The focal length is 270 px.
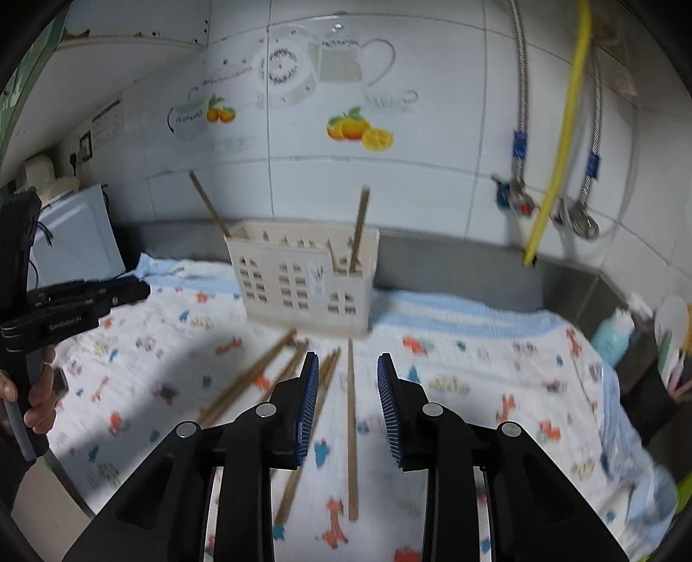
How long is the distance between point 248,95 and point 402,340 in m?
0.463

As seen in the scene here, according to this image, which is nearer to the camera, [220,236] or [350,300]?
[350,300]

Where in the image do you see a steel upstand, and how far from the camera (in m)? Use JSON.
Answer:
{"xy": [454, 268], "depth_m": 0.412}

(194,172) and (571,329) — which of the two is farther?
(194,172)

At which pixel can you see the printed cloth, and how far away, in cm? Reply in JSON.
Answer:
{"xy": [475, 367], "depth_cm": 32.6}

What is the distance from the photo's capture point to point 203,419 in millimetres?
258

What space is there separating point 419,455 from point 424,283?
0.397m

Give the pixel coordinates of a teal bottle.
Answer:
(612, 334)

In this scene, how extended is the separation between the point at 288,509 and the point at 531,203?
0.453m

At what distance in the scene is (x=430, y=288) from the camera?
442 mm

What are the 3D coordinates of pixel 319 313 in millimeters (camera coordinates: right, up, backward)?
(-34, -25, -352)

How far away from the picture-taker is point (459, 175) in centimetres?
34.8

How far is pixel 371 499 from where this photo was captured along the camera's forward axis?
0.197 m

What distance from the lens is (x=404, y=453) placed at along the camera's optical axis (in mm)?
65

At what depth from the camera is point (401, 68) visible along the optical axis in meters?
0.270

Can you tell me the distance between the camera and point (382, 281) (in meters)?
0.452

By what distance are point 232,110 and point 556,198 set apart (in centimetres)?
56.0

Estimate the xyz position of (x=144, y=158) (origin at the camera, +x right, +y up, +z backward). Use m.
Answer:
(-0.449, 0.305, -0.410)

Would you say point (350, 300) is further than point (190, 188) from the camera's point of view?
No

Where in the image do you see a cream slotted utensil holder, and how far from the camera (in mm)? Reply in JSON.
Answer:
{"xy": [302, 281], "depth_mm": 324}

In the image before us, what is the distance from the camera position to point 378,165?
368 mm

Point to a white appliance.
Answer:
[73,242]

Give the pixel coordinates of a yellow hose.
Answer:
(565, 142)
